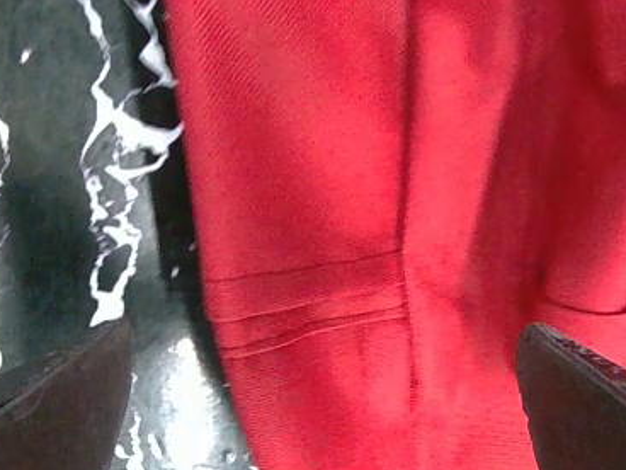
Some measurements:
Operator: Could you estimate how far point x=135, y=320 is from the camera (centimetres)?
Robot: About 19.5 centimetres
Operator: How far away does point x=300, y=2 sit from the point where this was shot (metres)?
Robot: About 0.162 metres
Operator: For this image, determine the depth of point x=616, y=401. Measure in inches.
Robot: About 3.8 inches
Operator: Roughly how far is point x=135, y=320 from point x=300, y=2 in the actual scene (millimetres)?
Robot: About 101 millimetres
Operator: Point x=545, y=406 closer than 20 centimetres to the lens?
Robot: Yes
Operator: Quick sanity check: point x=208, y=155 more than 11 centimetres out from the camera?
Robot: Yes
